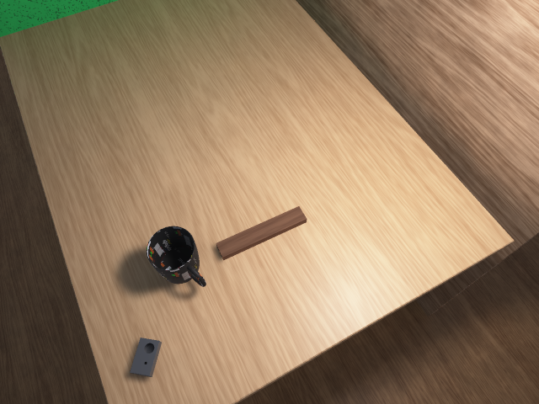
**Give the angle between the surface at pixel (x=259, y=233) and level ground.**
0 degrees.

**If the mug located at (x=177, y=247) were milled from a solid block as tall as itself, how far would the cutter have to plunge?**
9cm.

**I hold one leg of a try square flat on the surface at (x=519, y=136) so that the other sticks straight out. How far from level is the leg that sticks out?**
0 degrees.

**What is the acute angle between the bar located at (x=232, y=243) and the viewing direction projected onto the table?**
64 degrees.

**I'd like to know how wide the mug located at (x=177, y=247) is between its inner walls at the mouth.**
9cm.

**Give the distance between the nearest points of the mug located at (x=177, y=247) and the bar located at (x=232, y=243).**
4cm.

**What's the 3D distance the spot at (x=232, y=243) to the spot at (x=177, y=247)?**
12cm.

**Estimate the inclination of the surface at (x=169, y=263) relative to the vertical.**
90 degrees.

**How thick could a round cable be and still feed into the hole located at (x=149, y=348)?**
2cm.

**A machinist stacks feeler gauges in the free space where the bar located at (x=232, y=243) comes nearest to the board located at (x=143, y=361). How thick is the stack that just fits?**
19cm.

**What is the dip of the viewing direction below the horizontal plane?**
60 degrees.

